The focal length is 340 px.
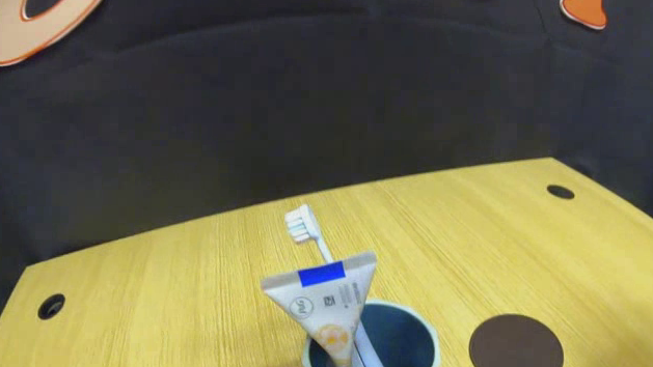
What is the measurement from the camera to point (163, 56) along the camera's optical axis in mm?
365

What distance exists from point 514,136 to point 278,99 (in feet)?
1.406

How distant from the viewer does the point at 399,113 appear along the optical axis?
0.487 meters

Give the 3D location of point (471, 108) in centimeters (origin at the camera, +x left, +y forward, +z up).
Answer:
(-23.4, 50.7, 15.4)

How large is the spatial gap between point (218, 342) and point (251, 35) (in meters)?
0.409

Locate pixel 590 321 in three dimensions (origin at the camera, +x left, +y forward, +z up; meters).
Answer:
(-0.293, 0.250, -0.154)

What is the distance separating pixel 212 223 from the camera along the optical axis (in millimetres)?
514

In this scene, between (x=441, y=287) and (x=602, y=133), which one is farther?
(x=602, y=133)

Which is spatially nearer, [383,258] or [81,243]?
[383,258]

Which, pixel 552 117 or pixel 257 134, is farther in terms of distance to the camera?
pixel 552 117

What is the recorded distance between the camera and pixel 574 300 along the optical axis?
0.285 metres

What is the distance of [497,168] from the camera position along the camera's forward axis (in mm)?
616

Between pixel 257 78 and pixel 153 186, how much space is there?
232mm

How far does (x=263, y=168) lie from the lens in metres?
0.488

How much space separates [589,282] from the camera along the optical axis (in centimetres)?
30.8

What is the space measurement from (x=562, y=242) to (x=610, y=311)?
15.1 cm

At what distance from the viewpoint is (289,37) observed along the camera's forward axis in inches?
15.50
